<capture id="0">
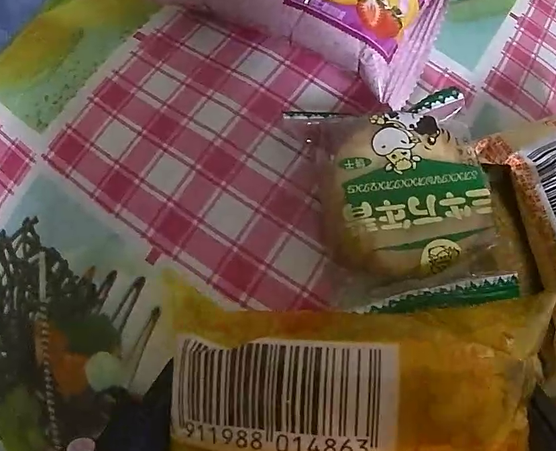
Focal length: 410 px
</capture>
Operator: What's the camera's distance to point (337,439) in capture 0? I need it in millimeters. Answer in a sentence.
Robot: As far as I can tell, point (337,439) in capture 0 is 76 millimeters from the camera.
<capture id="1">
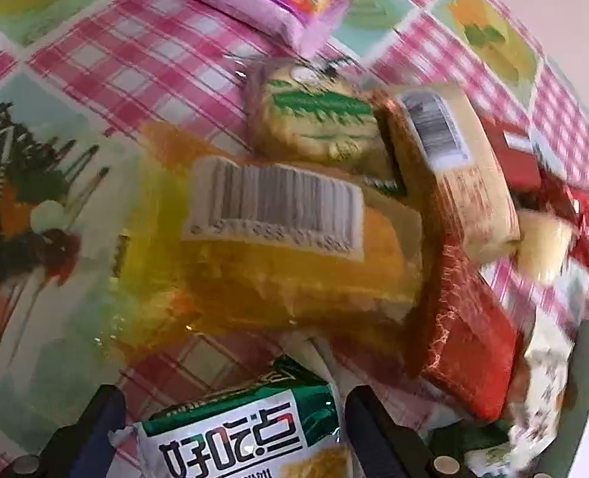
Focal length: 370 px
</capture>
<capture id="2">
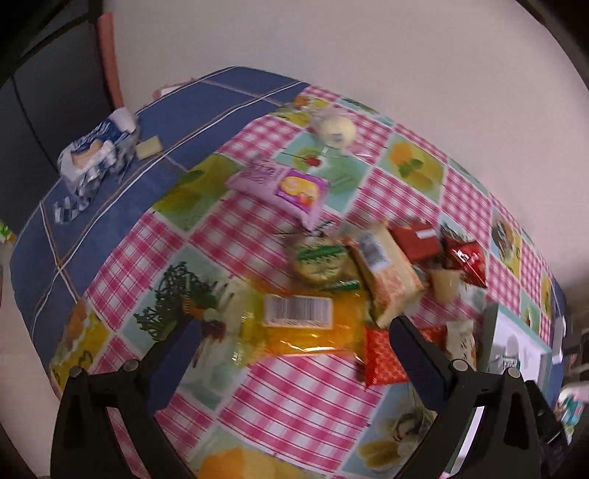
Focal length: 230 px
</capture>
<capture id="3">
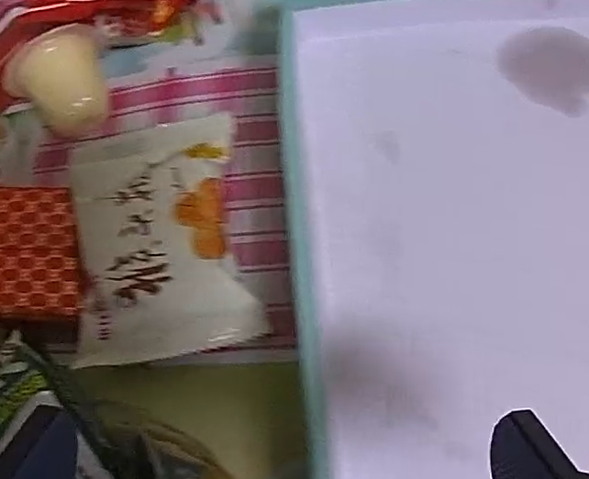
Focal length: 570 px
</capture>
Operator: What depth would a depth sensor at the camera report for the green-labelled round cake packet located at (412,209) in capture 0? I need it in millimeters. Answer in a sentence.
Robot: Along the camera's viewing axis, the green-labelled round cake packet located at (412,209) in capture 0 is 112 millimeters out.
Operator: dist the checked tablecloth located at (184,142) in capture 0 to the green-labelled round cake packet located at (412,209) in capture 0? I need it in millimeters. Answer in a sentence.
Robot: The estimated distance from the green-labelled round cake packet located at (412,209) in capture 0 to the checked tablecloth located at (184,142) in capture 0 is 79 millimeters.
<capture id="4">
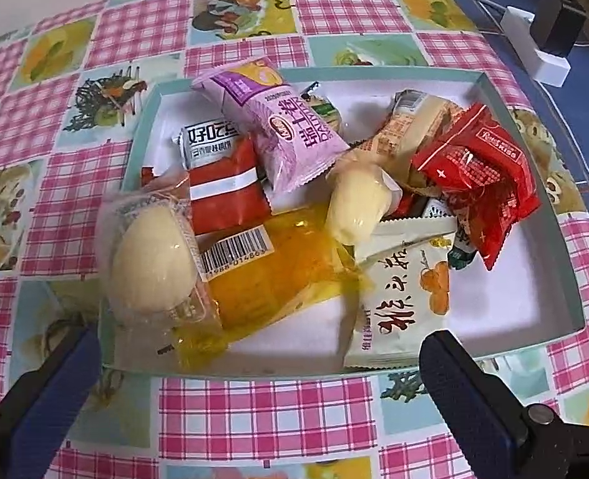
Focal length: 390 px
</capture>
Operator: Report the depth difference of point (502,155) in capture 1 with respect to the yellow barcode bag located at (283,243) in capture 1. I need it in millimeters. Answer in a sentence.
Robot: The range offset of point (502,155) in capture 1 beyond the yellow barcode bag located at (283,243) in capture 1 is 89 millimeters.
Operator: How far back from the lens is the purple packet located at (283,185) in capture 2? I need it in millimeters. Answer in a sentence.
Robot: The camera sees the purple packet located at (283,185) in capture 2 at a depth of 218 millimeters.
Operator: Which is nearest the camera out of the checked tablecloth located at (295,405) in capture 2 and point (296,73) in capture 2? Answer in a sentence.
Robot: Looking at the checked tablecloth located at (295,405) in capture 2 and point (296,73) in capture 2, the camera sits closer to the checked tablecloth located at (295,405) in capture 2.
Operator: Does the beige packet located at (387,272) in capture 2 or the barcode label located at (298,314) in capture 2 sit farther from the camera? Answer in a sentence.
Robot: Between the beige packet located at (387,272) in capture 2 and the barcode label located at (298,314) in capture 2, the object deeper in the scene is the beige packet.
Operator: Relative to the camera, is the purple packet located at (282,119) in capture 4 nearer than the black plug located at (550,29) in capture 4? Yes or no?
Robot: Yes.
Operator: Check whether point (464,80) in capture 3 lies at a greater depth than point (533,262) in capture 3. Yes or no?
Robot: Yes.
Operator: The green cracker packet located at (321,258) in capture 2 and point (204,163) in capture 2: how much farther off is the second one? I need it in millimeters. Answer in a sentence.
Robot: Seen from the camera, point (204,163) in capture 2 lies further off than the green cracker packet located at (321,258) in capture 2 by about 59 millimeters.
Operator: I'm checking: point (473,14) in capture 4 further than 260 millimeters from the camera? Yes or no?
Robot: Yes.
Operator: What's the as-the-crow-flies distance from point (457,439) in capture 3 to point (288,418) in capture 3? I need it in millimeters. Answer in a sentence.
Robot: As the crow flies, point (457,439) in capture 3 to point (288,418) in capture 3 is 54 millimeters.
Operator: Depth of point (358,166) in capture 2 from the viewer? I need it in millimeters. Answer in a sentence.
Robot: The distance between the camera and point (358,166) in capture 2 comes out to 301 millimeters.
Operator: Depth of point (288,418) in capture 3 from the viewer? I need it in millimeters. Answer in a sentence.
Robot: The distance between the lens and point (288,418) in capture 3 is 174 millimeters.
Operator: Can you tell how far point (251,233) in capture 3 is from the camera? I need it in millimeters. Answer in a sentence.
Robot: The scene depth at point (251,233) in capture 3 is 203 millimeters.
